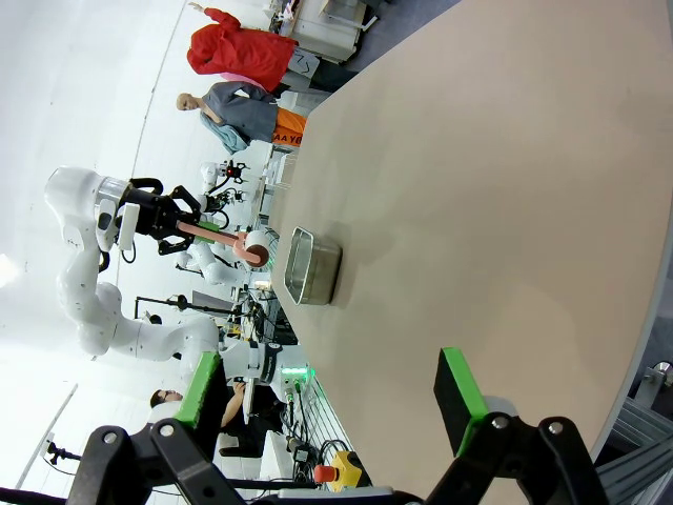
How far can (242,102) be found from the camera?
9.307 feet

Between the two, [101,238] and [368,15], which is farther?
[368,15]

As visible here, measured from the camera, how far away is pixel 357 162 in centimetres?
66.1

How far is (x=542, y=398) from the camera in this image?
0.724ft

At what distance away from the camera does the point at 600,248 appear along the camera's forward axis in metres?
0.199

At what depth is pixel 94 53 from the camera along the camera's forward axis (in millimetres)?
3383

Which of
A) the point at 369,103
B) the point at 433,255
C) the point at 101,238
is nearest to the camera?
the point at 433,255

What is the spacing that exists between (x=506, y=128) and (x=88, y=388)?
4474mm

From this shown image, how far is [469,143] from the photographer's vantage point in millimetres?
354

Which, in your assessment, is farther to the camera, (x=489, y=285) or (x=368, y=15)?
(x=368, y=15)

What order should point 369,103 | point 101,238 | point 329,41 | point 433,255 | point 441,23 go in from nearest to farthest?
point 433,255 → point 441,23 → point 101,238 → point 369,103 → point 329,41

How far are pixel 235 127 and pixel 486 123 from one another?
3.007 m

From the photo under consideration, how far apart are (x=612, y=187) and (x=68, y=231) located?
80.2cm

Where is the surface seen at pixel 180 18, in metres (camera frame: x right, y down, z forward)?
(-1.878, -2.885, 3.638)

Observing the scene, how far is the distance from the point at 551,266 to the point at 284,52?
2958mm

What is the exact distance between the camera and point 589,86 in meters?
0.214

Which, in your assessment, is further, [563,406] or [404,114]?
[404,114]

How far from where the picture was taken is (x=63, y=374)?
11.295ft

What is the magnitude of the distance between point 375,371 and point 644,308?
33.5cm

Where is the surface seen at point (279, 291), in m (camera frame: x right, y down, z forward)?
(-0.172, 0.093, 1.111)

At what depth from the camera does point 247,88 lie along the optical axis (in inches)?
110.09

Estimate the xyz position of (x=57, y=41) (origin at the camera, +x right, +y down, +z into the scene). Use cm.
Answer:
(-341.5, -266.4, 316.6)

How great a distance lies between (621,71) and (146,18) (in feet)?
16.303
